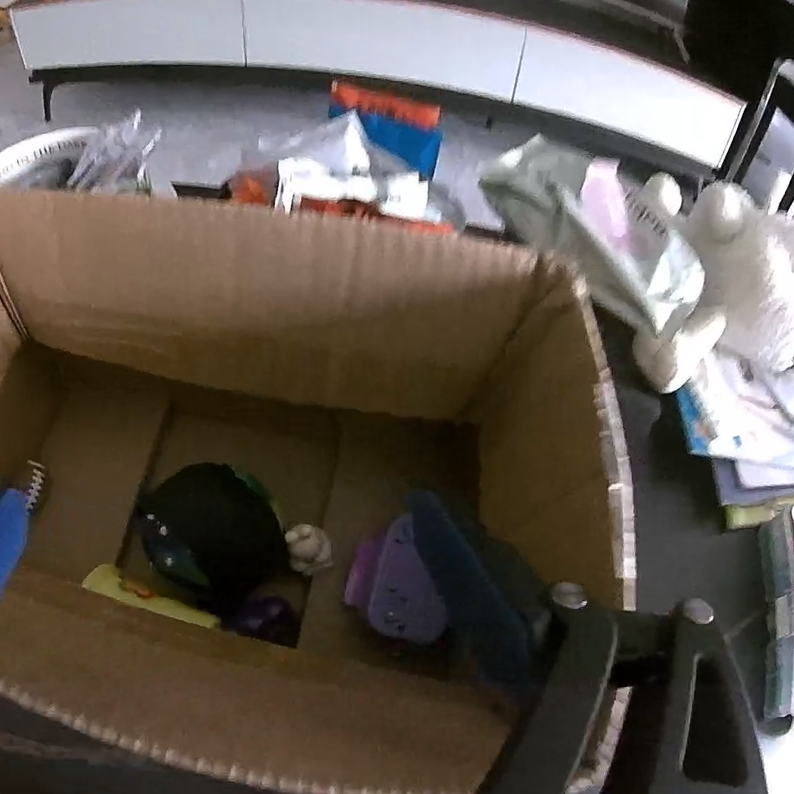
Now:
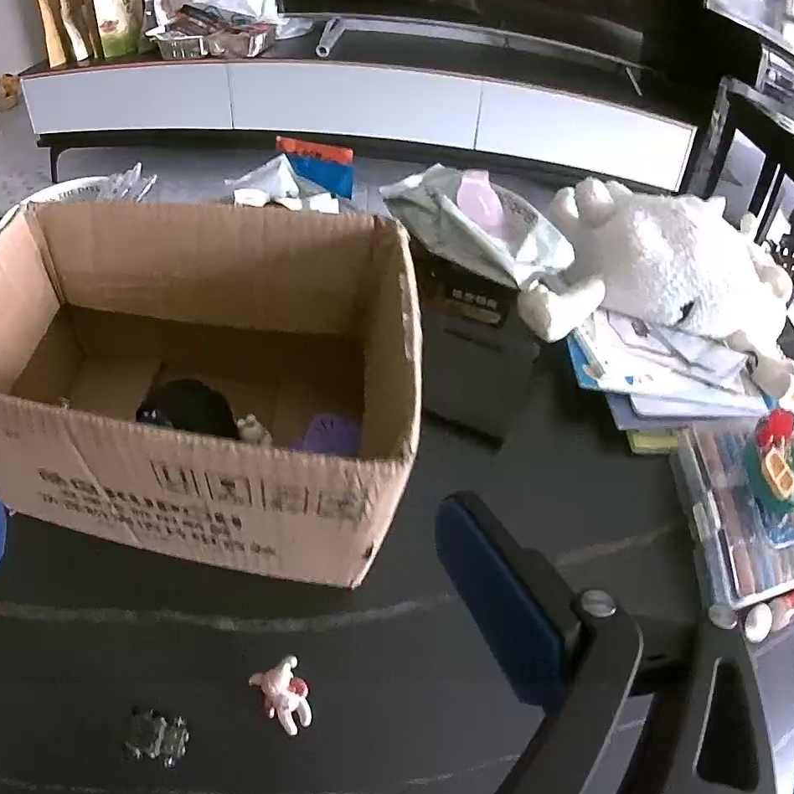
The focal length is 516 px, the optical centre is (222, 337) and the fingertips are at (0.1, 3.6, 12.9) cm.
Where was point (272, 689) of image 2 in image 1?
out of view
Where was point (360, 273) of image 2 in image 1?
[502, 340]
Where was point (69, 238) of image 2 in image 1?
[26, 248]
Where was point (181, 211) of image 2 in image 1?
[208, 218]
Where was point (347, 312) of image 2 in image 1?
[466, 388]
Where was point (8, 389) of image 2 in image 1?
out of view
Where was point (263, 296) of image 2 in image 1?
[341, 364]
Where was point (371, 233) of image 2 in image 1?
[530, 282]
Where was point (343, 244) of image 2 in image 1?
[485, 296]
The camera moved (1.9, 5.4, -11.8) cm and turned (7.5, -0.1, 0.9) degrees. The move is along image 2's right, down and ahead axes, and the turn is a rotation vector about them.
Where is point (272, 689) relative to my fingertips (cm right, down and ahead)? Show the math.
In image 1: out of view, so can't triangulate
Estimated depth ≈ 21.7 cm
Right of the camera ≈ 2.6 cm
Down from the camera ≈ 17.9 cm
From the fingertips = (right, down, depth) − fingertips = (2.6, 17.9, 21.7) − (0.1, 3.6, 12.9) = (2.5, 14.3, 8.8) cm
Is that point where the fingertips would close? no
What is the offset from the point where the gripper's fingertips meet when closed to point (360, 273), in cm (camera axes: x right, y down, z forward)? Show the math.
In image 1: (502, 340)
Lens distortion: too large to triangulate
Estimated depth ≈ 27.3 cm
Right of the camera ≈ 7.6 cm
Down from the camera ≈ -3.5 cm
From the fingertips = (right, down, depth) − fingertips = (7.6, -3.5, 27.3) − (0.1, 3.6, 12.9) = (7.5, -7.1, 14.4) cm
Is that point where the fingertips would close? no
